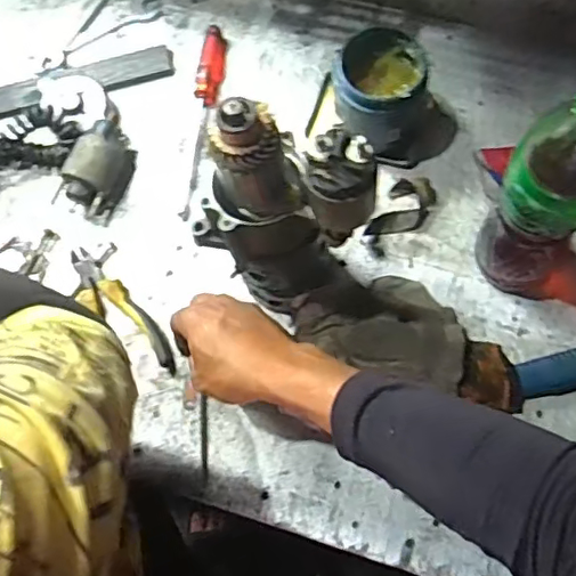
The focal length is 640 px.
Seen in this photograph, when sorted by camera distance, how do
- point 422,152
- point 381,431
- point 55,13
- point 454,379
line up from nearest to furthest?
point 381,431 < point 454,379 < point 422,152 < point 55,13

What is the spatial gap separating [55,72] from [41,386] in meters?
0.511

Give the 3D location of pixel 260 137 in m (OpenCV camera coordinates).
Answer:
(-0.016, -0.095, 0.405)

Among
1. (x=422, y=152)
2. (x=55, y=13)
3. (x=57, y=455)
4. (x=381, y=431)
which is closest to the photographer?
(x=57, y=455)

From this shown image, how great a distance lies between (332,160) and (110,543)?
0.262 metres

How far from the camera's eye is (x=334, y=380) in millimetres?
448

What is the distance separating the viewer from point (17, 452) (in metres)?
0.339

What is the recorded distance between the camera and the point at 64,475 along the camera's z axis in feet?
1.155

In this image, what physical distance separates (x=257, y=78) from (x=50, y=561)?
1.883 ft

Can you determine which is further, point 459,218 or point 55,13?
point 55,13

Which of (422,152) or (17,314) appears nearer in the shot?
(17,314)

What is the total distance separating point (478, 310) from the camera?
0.623m

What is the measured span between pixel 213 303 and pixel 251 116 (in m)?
0.176

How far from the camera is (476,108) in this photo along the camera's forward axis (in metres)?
0.704

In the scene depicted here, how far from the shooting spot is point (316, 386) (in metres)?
0.450

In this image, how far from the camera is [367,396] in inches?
16.78

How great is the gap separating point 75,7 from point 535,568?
797 millimetres

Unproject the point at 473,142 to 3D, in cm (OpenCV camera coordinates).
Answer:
(20.5, -16.0, 68.5)

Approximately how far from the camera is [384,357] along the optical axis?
0.569 metres

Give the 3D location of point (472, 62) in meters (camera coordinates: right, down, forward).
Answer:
(0.215, -0.262, 0.724)

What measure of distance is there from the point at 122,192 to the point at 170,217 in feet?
0.210

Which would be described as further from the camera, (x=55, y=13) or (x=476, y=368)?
(x=55, y=13)

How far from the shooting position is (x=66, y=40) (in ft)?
2.602
